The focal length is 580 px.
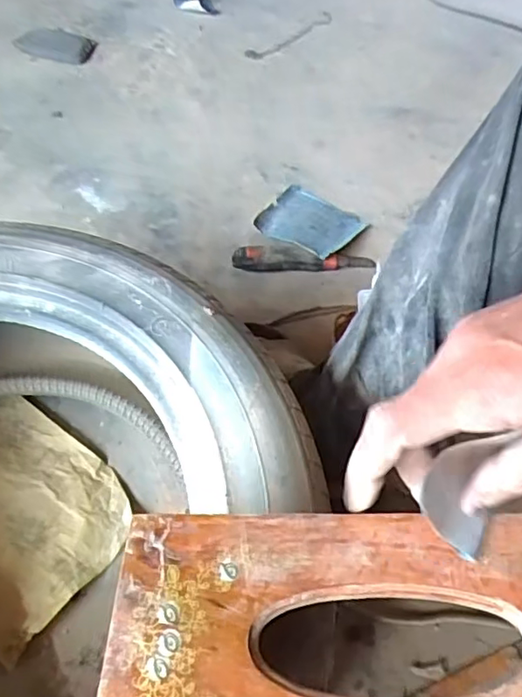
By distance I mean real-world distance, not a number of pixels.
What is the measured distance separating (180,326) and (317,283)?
345 mm

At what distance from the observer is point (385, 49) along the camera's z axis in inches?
43.80

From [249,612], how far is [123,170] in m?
0.763

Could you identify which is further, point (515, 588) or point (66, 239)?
point (66, 239)

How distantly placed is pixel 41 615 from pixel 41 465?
0.505ft

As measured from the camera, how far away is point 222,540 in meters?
0.293

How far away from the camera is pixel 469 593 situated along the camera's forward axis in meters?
0.264

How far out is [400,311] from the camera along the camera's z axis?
52.0 cm

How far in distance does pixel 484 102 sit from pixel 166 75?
56.9 centimetres

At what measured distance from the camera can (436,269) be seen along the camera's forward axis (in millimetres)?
469

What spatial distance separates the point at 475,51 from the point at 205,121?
596 millimetres

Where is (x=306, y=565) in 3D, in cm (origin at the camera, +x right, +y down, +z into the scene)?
(2.2, 10.6, 28.0)

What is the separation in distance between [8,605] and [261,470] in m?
0.319

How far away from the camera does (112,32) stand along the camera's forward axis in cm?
109.7

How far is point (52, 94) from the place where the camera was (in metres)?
0.992

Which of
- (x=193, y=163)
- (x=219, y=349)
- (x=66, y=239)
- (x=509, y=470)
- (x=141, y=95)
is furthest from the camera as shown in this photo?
(x=141, y=95)

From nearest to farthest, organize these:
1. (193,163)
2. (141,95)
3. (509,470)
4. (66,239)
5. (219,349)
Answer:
(509,470) < (219,349) < (66,239) < (193,163) < (141,95)

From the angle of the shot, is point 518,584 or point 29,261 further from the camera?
point 29,261

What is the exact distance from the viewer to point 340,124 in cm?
98.3

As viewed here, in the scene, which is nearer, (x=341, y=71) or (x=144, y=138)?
(x=144, y=138)

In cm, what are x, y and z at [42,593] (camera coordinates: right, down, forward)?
(-21.1, 23.6, 55.5)

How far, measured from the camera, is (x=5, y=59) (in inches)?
39.97

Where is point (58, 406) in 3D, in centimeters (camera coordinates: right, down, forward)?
(-23.4, 6.7, 66.6)
